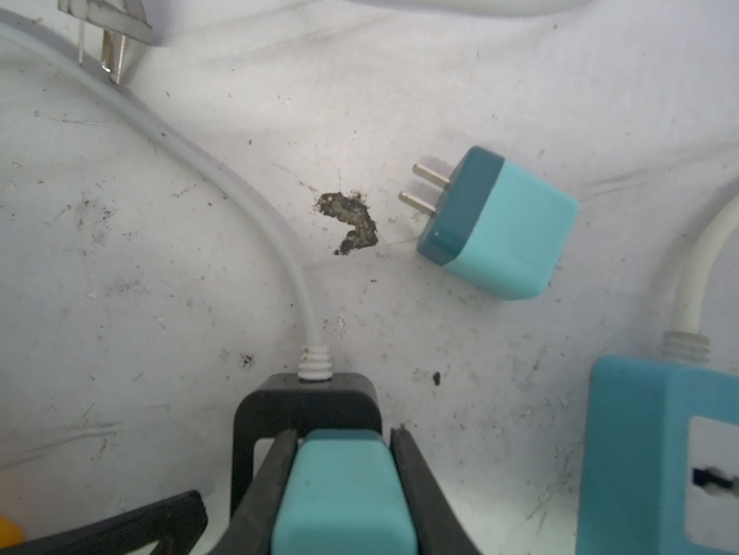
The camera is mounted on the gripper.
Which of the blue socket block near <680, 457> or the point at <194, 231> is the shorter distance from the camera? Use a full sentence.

Of the point at <194, 231> and the blue socket block near <680, 457>, the one nearer the lens is the blue socket block near <680, 457>.

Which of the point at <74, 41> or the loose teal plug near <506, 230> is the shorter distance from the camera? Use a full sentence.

Of the loose teal plug near <506, 230> and the point at <74, 41>, the one nearer the lens is the loose teal plug near <506, 230>.

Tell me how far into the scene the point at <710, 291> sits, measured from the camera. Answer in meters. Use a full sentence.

The point at <710, 291> lies at roughly 0.146 m from the camera.

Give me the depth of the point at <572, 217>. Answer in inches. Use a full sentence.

Seen from the camera, the point at <572, 217> lies at a depth of 4.7 in.

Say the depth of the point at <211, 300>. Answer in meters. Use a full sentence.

The distance between the lens and the point at <211, 300> is 0.133 m.

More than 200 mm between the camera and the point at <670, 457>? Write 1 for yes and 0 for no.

0

